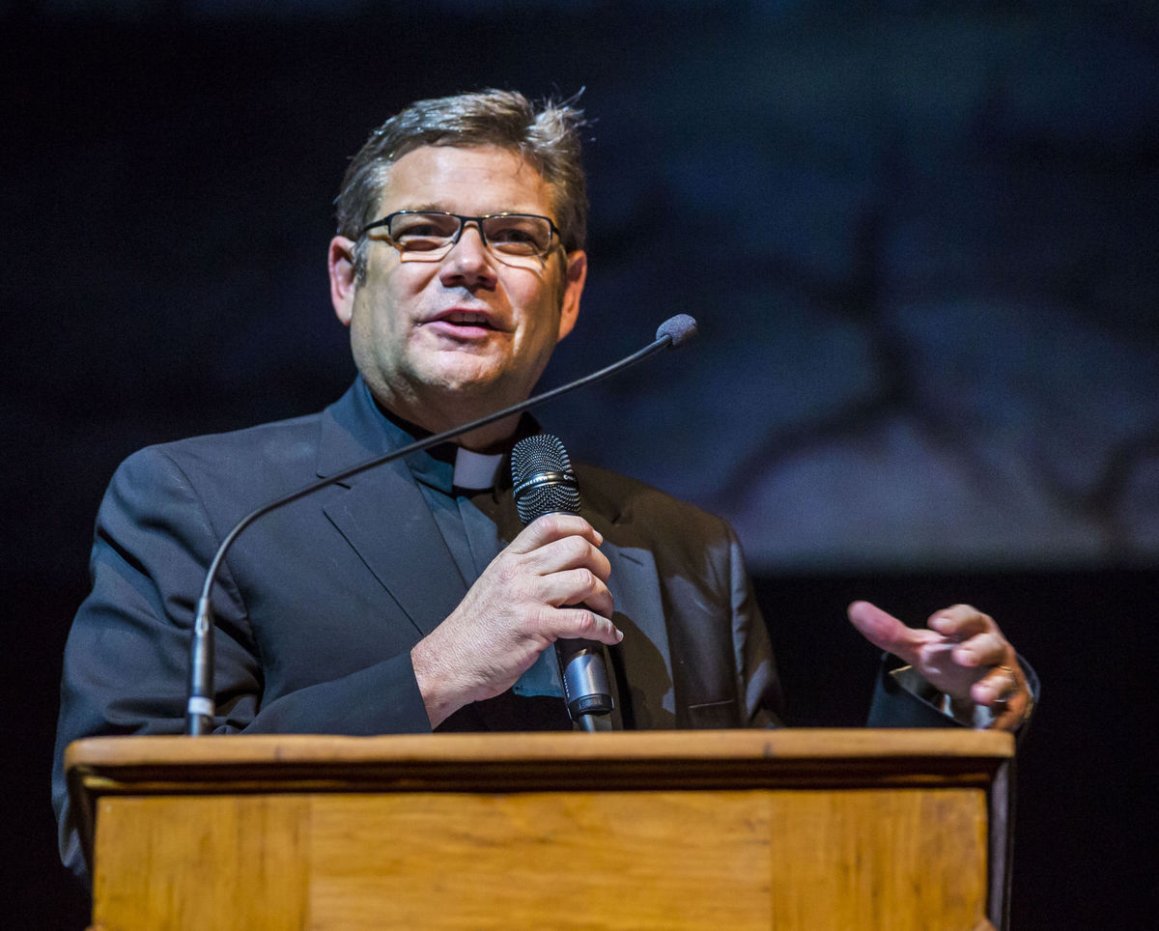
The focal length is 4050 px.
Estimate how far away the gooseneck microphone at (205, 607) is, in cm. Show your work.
Edges: (189, 732), (694, 320)
True size across the view ~ 38.9 cm
Apparent size = sqrt((694 - 189)**2 + (732 - 320)**2) = 652 px
Distance = focal length * true size / apparent size = 4050 * 38.9 / 652 = 241.6 cm
